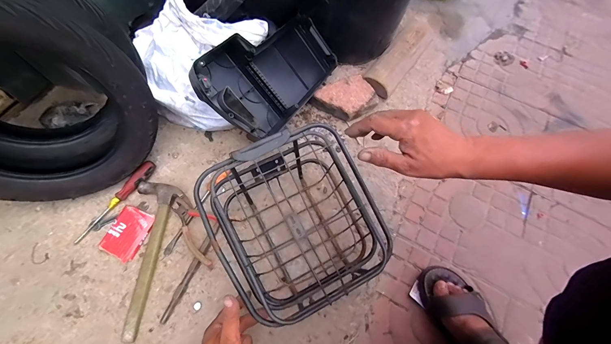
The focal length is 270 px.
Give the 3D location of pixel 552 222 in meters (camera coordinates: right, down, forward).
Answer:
(0.662, 0.136, 0.714)

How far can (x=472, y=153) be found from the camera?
1.131ft

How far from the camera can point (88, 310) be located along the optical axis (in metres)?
0.541

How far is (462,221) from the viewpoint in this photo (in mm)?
701

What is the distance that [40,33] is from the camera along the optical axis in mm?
384

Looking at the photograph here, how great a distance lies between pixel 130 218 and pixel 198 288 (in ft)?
0.712

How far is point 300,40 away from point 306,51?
0.033 meters

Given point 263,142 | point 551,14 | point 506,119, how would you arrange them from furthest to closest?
point 551,14, point 506,119, point 263,142

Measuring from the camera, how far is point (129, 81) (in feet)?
1.587

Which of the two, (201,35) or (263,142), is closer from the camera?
(263,142)

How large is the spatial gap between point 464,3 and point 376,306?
42.24 inches

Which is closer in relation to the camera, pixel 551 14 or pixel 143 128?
pixel 143 128

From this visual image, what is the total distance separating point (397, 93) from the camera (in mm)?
801

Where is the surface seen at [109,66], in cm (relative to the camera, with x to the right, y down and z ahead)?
(-33.0, -17.7, 44.8)

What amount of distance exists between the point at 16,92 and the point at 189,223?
0.498 meters

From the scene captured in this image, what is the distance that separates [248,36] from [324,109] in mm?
273

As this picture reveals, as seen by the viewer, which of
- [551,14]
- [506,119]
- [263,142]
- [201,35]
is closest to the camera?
[263,142]

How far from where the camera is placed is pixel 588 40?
3.269 feet

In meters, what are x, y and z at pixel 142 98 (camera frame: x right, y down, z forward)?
(-0.315, -0.143, 0.516)

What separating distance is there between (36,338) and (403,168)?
2.455 feet

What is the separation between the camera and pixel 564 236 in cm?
70.1

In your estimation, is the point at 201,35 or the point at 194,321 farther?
the point at 201,35

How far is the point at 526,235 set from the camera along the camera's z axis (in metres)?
0.698
